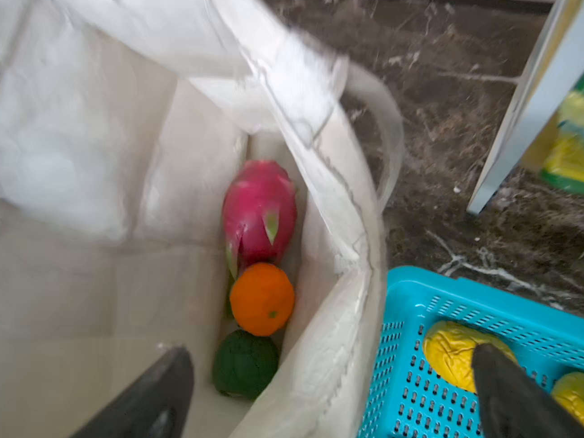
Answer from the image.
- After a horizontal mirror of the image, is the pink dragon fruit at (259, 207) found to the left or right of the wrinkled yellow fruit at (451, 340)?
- Right
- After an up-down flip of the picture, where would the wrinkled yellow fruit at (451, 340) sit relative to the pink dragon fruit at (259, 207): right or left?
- Right
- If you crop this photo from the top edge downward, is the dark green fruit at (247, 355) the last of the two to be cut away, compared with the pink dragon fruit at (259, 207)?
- Yes
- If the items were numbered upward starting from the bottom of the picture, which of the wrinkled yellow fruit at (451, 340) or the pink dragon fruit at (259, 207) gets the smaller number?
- The wrinkled yellow fruit
